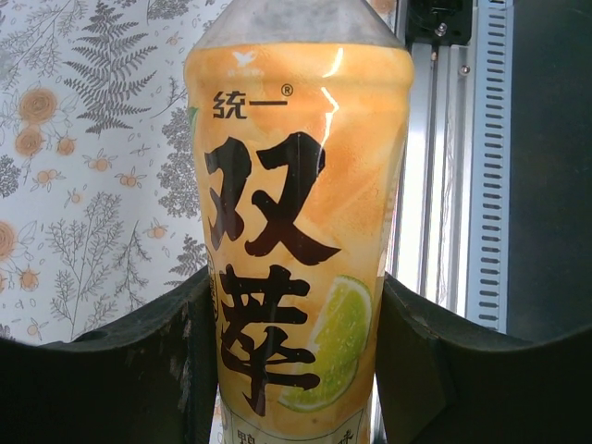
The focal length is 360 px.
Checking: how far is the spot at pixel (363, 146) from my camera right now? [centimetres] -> approximately 8 centimetres
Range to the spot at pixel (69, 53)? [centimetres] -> approximately 39 centimetres
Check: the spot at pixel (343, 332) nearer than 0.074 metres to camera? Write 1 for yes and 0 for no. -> 0
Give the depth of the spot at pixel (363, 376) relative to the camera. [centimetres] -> approximately 10 centimetres
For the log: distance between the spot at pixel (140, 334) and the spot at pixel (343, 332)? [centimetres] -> approximately 5 centimetres
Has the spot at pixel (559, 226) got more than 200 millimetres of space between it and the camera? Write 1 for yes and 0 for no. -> 1
